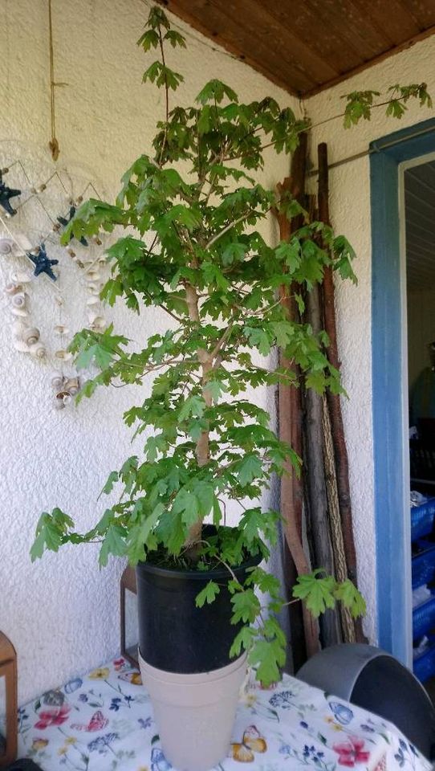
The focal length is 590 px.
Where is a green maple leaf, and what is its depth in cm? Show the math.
Pixel: (316, 592)
Endpoints: (302, 575), (330, 608)
Size in pixels = sqrt((330 - 302)^2 + (608 - 575)^2) = 43 px
Actual size: about 8.2 cm
Depth = focal length * actual size / size in pixels = 590 * 8.2 / 43 = 112.5 cm
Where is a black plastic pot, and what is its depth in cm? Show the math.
Pixel: (184, 620)
Endpoints: (180, 570), (190, 673)
Size in pixels = sqrt((190 - 180)^2 + (673 - 570)^2) = 103 px
Actual size: about 20.0 cm
Depth = focal length * actual size / size in pixels = 590 * 20.0 / 103 = 114.6 cm
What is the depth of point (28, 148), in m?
1.403
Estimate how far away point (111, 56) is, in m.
1.592
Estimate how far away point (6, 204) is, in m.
1.338
